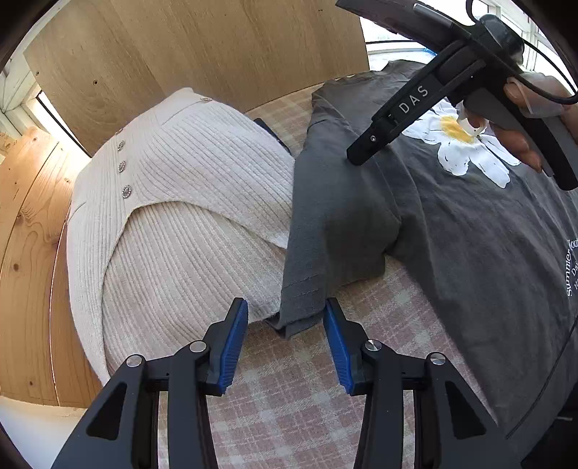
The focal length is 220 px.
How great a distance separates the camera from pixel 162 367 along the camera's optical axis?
6.3 centimetres

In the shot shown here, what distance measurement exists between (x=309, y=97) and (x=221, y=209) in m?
0.280

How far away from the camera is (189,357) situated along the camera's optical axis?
65 millimetres

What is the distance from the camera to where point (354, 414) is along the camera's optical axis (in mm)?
141

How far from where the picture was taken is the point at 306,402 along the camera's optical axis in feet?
0.512

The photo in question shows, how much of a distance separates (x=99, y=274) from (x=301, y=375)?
196 mm

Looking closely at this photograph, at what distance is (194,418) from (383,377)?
5.9 centimetres

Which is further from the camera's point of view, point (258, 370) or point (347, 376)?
point (258, 370)

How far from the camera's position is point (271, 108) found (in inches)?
12.09

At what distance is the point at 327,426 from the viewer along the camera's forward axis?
141mm

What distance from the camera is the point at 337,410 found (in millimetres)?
147

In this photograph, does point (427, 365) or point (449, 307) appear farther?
point (449, 307)

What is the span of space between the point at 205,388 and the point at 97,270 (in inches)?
6.00

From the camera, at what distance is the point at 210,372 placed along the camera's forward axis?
6.3 centimetres

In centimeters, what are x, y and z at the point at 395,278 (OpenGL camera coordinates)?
(10.0, -4.1, -19.0)

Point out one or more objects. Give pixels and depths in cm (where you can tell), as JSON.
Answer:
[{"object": "pink plaid cloth", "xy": [288, 389], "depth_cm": 16.5}, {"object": "wooden board", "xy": [202, 46]}, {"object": "checked cloth", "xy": [288, 408], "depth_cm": 15.6}, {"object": "cream ribbed cardigan", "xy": [187, 201]}]

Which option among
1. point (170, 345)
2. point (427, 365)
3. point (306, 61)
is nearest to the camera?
point (427, 365)

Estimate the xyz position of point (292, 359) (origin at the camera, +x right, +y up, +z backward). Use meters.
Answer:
(0.003, -0.112, -0.178)
